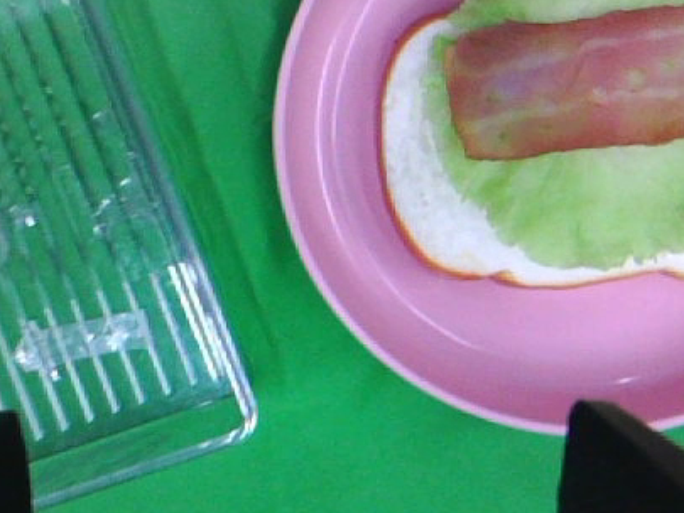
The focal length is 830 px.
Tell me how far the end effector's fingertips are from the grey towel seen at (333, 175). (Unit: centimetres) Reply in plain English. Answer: I don't see a grey towel.
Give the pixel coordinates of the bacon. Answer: (634, 66)
